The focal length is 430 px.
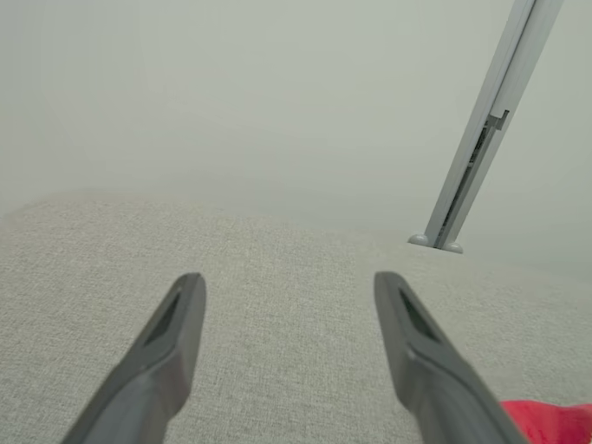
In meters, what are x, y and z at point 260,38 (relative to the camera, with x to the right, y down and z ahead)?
(-0.058, -0.298, 0.713)

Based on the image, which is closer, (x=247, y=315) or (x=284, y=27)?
(x=247, y=315)

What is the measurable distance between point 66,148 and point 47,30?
20.2cm

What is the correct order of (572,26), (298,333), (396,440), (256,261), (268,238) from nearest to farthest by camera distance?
(396,440) → (298,333) → (256,261) → (268,238) → (572,26)

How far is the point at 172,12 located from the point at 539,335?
2.264 ft

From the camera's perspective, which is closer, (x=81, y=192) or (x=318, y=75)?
(x=81, y=192)

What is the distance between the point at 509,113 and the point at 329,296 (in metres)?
0.571

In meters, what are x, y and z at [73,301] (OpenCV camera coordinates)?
(-0.156, 0.055, 0.293)

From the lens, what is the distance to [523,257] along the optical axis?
0.839m

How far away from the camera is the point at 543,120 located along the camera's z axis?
0.738 metres

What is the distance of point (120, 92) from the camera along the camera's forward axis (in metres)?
0.760

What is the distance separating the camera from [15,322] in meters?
0.267

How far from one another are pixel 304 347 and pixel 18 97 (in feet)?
2.516

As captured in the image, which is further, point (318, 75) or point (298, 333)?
point (318, 75)

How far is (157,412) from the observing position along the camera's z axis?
70 mm

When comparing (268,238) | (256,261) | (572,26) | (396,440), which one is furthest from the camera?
(572,26)

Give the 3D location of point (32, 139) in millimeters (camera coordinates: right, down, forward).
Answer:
(-496, -156, 807)

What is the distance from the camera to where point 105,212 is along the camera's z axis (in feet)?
1.398

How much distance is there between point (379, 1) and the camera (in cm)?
68.3

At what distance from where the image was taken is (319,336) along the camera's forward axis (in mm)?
299

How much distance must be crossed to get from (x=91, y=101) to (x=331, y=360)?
697 millimetres

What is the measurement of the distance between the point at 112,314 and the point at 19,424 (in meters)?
0.092

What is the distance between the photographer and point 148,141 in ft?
2.610
